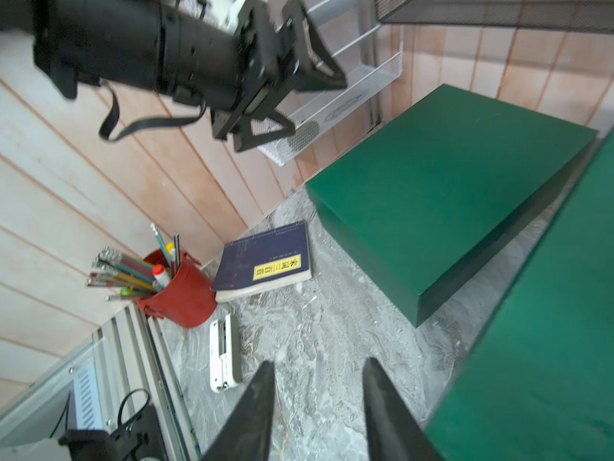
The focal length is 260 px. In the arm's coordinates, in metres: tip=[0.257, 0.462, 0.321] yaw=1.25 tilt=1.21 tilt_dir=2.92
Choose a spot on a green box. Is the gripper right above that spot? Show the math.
Green box: pixel (432, 194)
Where the gripper would land: (392, 446)
Error right in the image ≈ 0.108 m
Error up in the image ≈ 0.246 m
Image right, in the arm's axes = (cos(yaw), sin(yaw)) = (cos(1.25), sin(1.25)) = (0.315, 0.949)
Image up, in the arm's axes = (-sin(yaw), cos(yaw)) = (-0.949, 0.315)
Move = error right × image right + error up × image up = 0.108 × (0.315, 0.949) + 0.246 × (-0.949, 0.315) = (-0.199, 0.180) m
Goal = tip + move = (0.257, 0.462) + (-0.199, 0.180) = (0.058, 0.642) m
Length of the move = √((-0.199)² + 0.180²) = 0.268 m
Lined up (within 0.02 m)? 0.268 ≥ 0.02, so no
